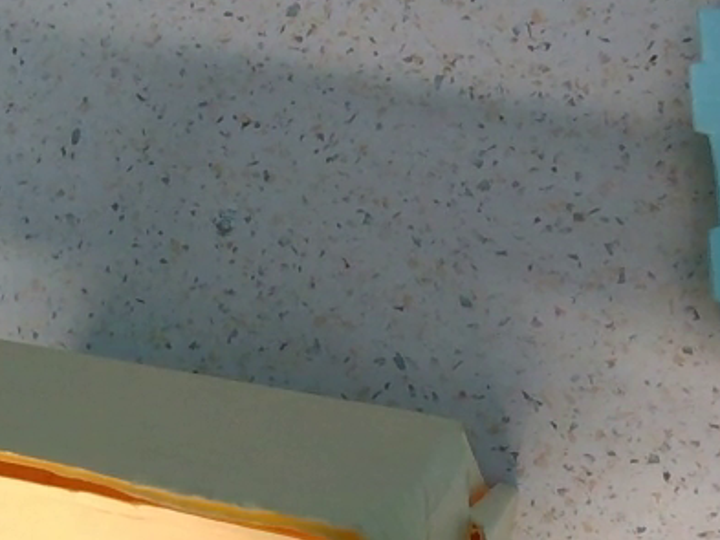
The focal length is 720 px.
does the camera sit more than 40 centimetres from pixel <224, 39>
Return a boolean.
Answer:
False
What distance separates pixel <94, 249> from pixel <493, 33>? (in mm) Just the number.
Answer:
147
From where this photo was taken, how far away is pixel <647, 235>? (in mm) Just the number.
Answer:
200
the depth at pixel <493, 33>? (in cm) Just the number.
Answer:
22.0
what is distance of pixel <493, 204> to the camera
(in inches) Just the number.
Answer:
8.4
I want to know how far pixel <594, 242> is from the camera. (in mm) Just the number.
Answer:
204
